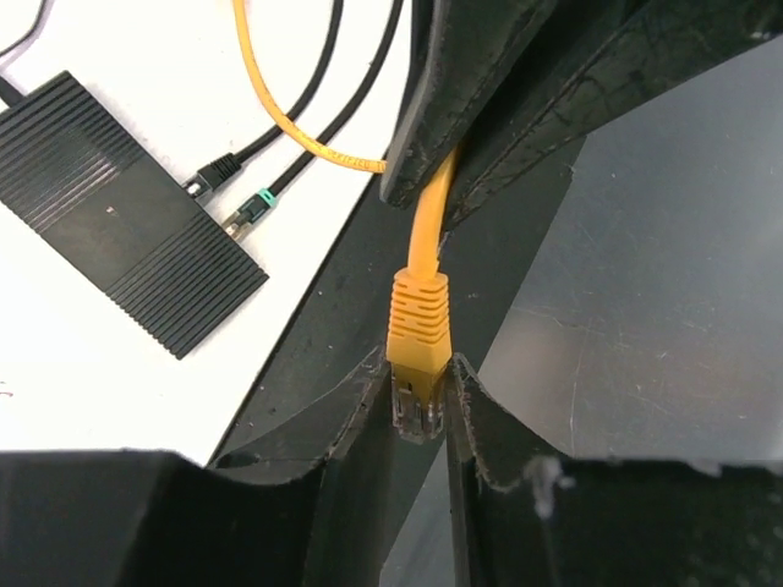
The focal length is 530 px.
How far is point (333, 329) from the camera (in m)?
0.34
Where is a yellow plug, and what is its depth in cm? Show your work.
Pixel: (420, 324)
Opposite edges: (392, 296), (448, 297)
Apparent size = sqrt((448 - 392)**2 + (297 - 296)**2) = 56 px
Real size ~ 1.2 cm
Distance from the camera = focal length * real size / apparent size = 530 * 1.2 / 56 = 11.4 cm
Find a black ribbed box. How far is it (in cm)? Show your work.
Pixel: (53, 155)
Opposite edges: (64, 256), (158, 165)
Apparent size = sqrt((158 - 64)**2 + (256 - 165)**2) = 131 px
Real size ~ 6.4 cm
Distance from the camera = focal length * real size / apparent size = 530 * 6.4 / 131 = 25.9 cm
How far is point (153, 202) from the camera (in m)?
0.27
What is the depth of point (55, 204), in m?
0.26
